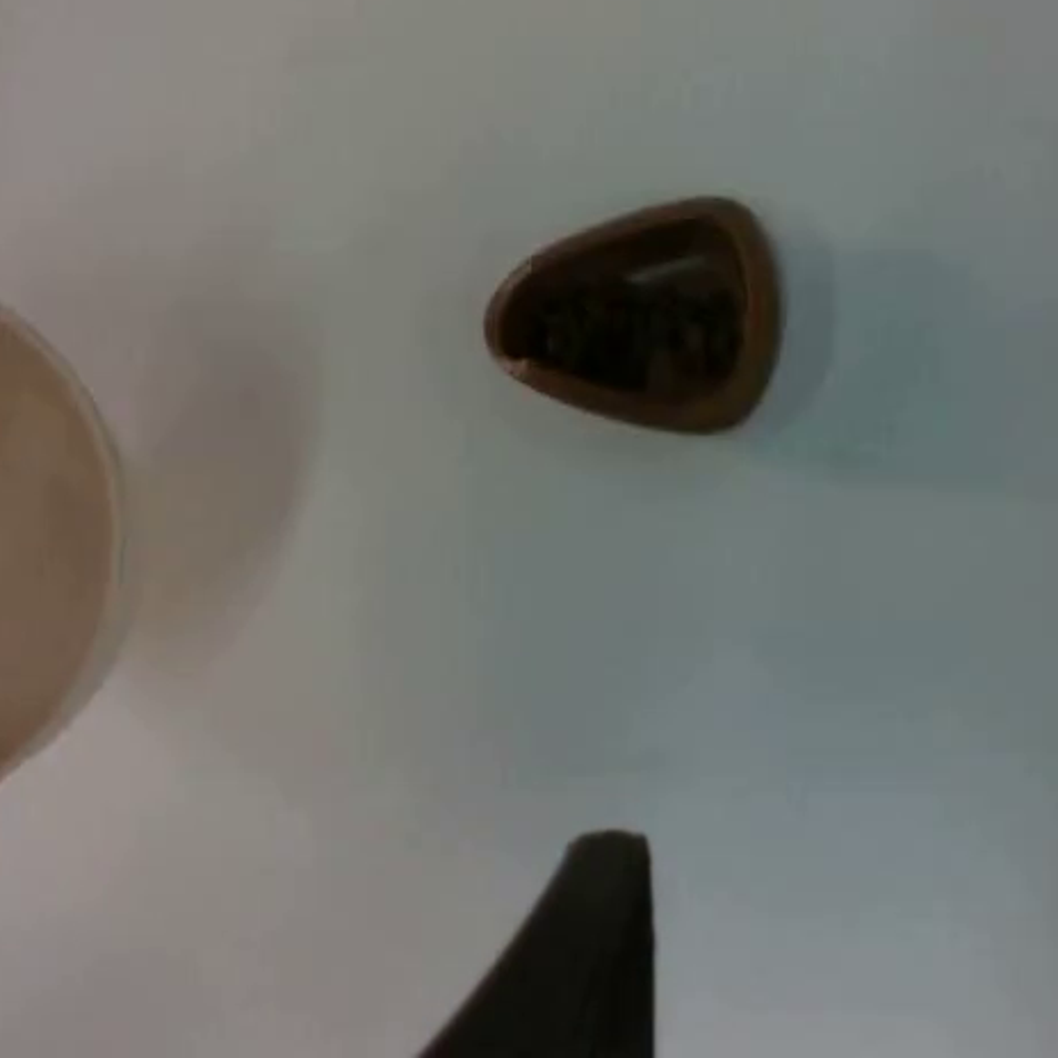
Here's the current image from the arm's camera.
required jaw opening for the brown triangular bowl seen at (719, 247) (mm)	63
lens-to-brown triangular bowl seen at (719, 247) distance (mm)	420
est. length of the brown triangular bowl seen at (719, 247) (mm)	92
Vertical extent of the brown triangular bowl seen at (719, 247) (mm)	31
